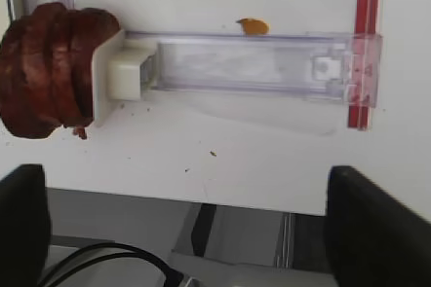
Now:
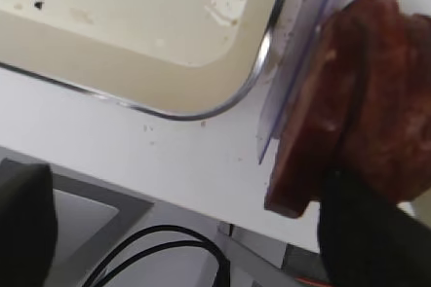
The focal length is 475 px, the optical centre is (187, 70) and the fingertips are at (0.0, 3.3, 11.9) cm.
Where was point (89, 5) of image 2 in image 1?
out of view
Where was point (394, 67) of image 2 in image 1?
[36, 32]
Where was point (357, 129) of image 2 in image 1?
[22, 68]
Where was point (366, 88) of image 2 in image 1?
[22, 46]
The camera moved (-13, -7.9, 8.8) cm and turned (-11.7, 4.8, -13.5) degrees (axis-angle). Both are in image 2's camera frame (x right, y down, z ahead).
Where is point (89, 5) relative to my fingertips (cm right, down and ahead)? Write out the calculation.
Same point in image 1: out of view, so can't triangulate
Estimated depth ≈ 18.8 cm
Right of the camera = (x - centre x) · depth / focal length = (89 - 187) · 18.8 / 475 = -3.9 cm
Down from the camera = (y - centre y) · depth / focal length = (5 - 70) · 18.8 / 475 = -2.6 cm
From the fingertips = (right, down, depth) - fingertips = (-3.9, -2.6, 18.8) - (0.0, 3.3, 11.9) = (-3.9, -5.9, 6.9) cm
Would closing now pinch that exact spot? no
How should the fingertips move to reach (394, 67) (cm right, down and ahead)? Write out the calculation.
Same point in image 1: (36, 32)
Lens distortion: small
Without the rotation = (36, 32) rotated by (11.7, -4.8, 13.5) degrees = (9, -113)
Shift in x = 9 - 394 = -385 px
Pixels from centre = 9 - 187 = -178 px
Depth = (focal length · move right - pixels from centre · move ahead) / shift = (475 · (-13) - (-178) · 8.8) / (-385) = (-6175 - (-1566.4)) / (-385) = -4608.6 / (-385) = 12.0 cm
Right of the camera = (x - centre x) · depth / focal length = (394 - 187) · 12.0 / 475 = 5.2 cm
Down from the camera = (y - centre y) · depth / focal length = (67 - 70) · 12.0 / 475 = -0.1 cm
From the fingertips = (right, down, depth) - fingertips = (5.2, -0.1, 12.0) - (0.0, 3.3, 11.9) = (5.2, -3.4, 0.1) cm
Would closing now pinch that exact spot? no
